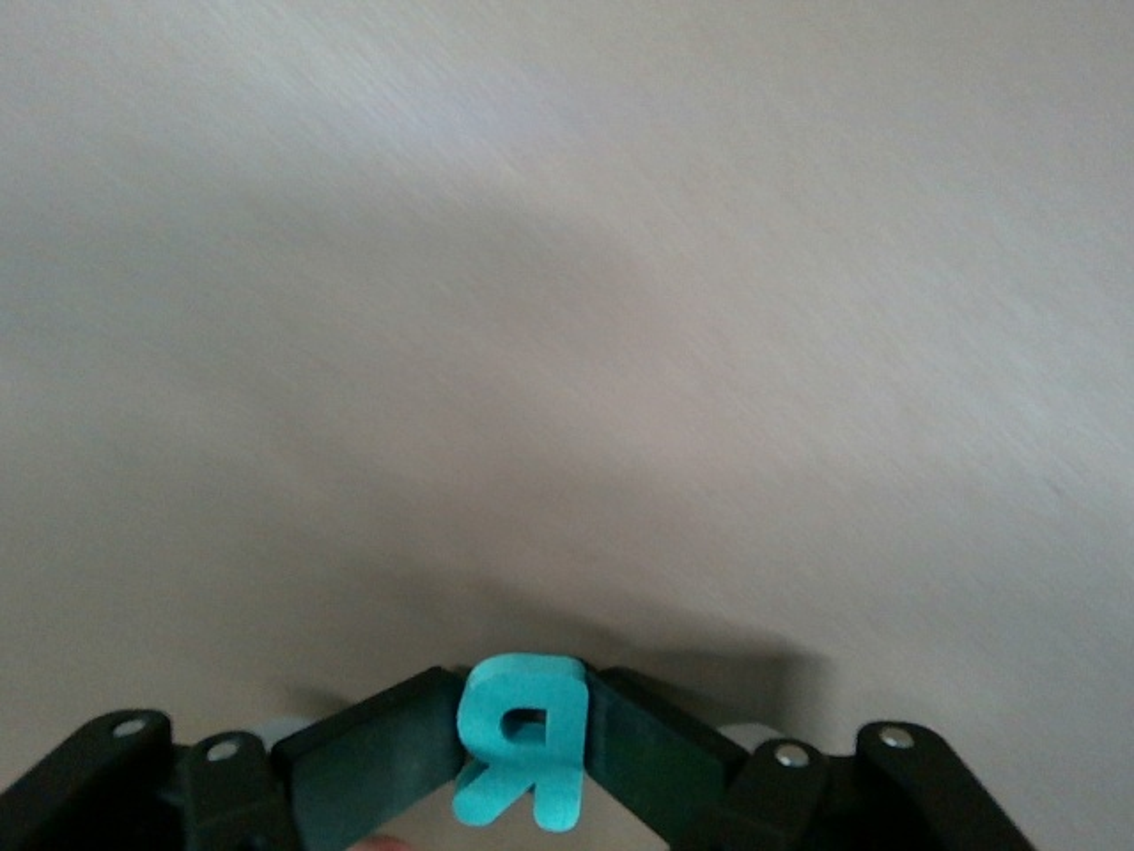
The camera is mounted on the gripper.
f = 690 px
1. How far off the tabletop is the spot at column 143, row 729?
around 42 millimetres
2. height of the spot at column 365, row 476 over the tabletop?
around 0 millimetres
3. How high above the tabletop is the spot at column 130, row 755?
around 47 millimetres
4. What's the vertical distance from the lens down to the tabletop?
around 130 millimetres
